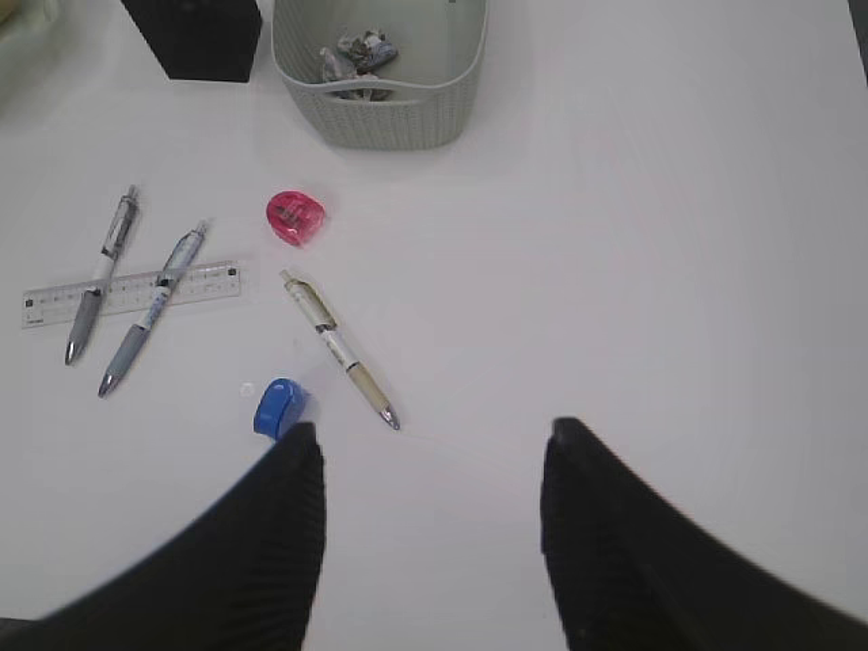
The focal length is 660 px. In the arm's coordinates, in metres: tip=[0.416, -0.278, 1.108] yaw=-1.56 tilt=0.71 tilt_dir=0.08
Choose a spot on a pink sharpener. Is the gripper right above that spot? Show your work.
Pink sharpener: pixel (293, 213)
Going straight down, the gripper lands at: (452, 478)
Offset right in the image: about -0.118 m
Offset up in the image: about 0.197 m
Image right, in the arm's axes = (cos(yaw), sin(yaw)) = (cos(-1.56), sin(-1.56)) = (0.011, -1.000)
Image up, in the arm's axes = (-sin(yaw), cos(yaw)) = (1.000, 0.011)
Move = offset right * image right + offset up * image up = -0.118 * (0.011, -1.000) + 0.197 * (1.000, 0.011) = (0.196, 0.120) m
New position = tip + move = (0.416, -0.278) + (0.196, 0.120) = (0.612, -0.158) m
Length of the move = sqrt(0.196^2 + 0.120^2) = 0.230 m
Lined up (within 0.02 m)? 0.230 >= 0.02, so no
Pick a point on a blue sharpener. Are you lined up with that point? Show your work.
Blue sharpener: pixel (285, 399)
Going straight down, the gripper lands at: (452, 478)
Offset right in the image: about -0.107 m
Offset up in the image: about 0.050 m
Image right, in the arm's axes = (cos(yaw), sin(yaw)) = (cos(-1.56), sin(-1.56)) = (0.011, -1.000)
Image up, in the arm's axes = (-sin(yaw), cos(yaw)) = (1.000, 0.011)
Move = offset right * image right + offset up * image up = -0.107 * (0.011, -1.000) + 0.050 * (1.000, 0.011) = (0.049, 0.108) m
New position = tip + move = (0.416, -0.278) + (0.049, 0.108) = (0.465, -0.170) m
Length of the move = sqrt(0.049^2 + 0.108^2) = 0.119 m
Lined up (within 0.02 m)? 0.119 >= 0.02, so no
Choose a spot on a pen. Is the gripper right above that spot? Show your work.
Pen: pixel (300, 290)
Going straight down, the gripper lands at: (452, 478)
Offset right in the image: about -0.111 m
Offset up in the image: about 0.135 m
Image right, in the arm's axes = (cos(yaw), sin(yaw)) = (cos(-1.56), sin(-1.56)) = (0.011, -1.000)
Image up, in the arm's axes = (-sin(yaw), cos(yaw)) = (1.000, 0.011)
Move = offset right * image right + offset up * image up = -0.111 * (0.011, -1.000) + 0.135 * (1.000, 0.011) = (0.134, 0.112) m
New position = tip + move = (0.416, -0.278) + (0.134, 0.112) = (0.550, -0.166) m
Length of the move = sqrt(0.134^2 + 0.112^2) = 0.175 m
Lined up (within 0.02 m)? 0.175 >= 0.02, so no
